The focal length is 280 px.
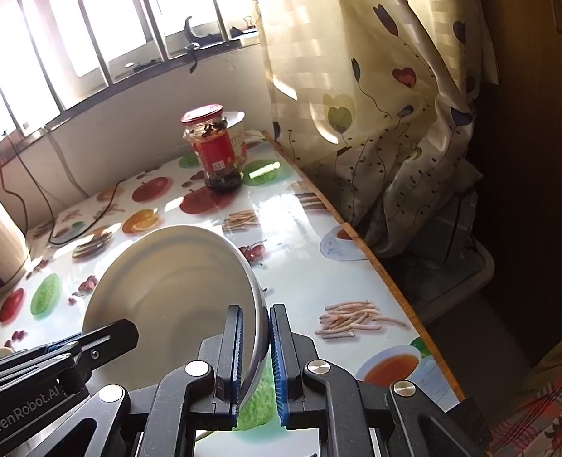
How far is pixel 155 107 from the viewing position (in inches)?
21.14

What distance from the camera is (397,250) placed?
52.9 cm

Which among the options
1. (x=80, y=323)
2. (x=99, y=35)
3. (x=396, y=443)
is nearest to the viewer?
(x=396, y=443)

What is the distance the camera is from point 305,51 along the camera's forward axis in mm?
415

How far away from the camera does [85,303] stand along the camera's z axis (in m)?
0.306

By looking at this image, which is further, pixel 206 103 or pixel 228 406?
pixel 206 103

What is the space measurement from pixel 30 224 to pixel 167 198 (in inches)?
18.94

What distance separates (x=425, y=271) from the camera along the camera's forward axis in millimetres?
604

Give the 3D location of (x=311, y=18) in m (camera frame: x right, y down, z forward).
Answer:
(0.060, -0.345, 0.363)

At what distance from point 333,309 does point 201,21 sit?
2.178 feet

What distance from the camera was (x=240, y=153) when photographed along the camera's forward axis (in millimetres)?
498

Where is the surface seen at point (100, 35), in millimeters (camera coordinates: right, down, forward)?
(-382, -442, 410)

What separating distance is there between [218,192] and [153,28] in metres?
0.410

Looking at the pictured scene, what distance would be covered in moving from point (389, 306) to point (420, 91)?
1.426ft

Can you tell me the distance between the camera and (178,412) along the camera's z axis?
2.16 inches

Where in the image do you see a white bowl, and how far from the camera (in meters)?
(171, 291), 0.151 meters

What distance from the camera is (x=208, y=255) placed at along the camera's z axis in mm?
144

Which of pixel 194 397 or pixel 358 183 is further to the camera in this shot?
pixel 358 183
